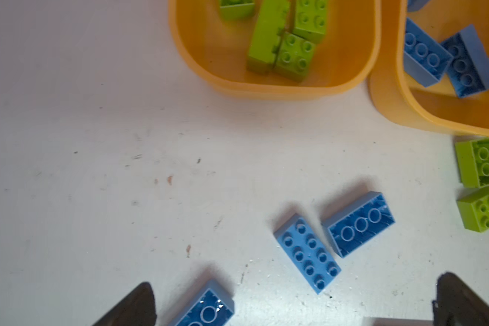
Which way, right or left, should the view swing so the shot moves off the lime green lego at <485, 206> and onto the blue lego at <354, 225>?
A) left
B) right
A) left
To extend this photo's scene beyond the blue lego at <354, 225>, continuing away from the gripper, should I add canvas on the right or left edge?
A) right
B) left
A) right
